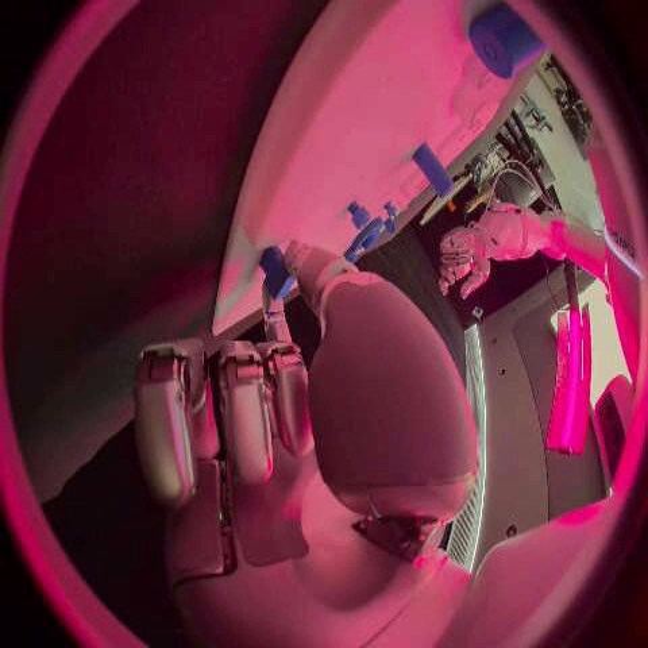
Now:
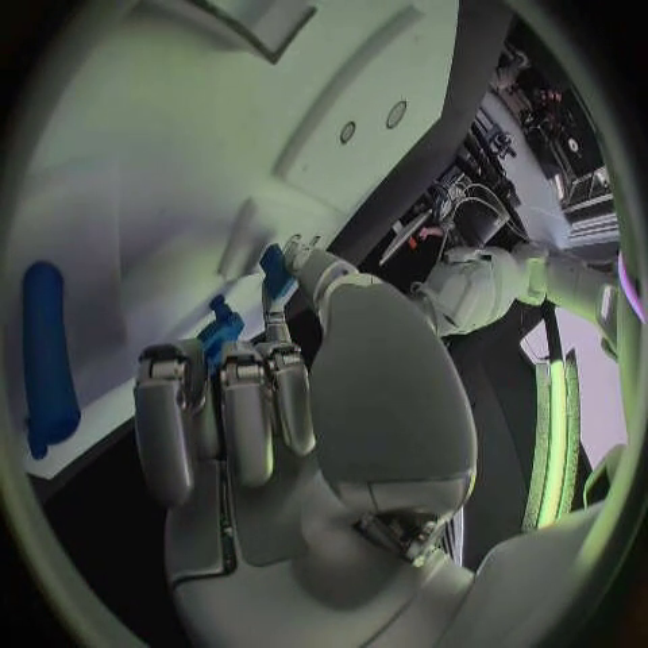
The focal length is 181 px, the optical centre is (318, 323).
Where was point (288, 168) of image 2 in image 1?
[443, 148]
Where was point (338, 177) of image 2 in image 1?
[449, 153]
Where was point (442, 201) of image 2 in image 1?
[482, 167]
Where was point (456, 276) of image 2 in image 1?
[499, 219]
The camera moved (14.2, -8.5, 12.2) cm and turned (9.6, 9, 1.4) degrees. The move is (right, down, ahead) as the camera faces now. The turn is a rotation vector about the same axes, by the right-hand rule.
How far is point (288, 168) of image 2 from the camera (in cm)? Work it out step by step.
In image 1: (443, 148)
Lens distortion: too large to triangulate
Depth by eye ≈ 8.3 cm
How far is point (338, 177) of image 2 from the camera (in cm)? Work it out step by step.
In image 1: (449, 153)
Lens distortion: too large to triangulate
Depth by eye ≈ 11.9 cm
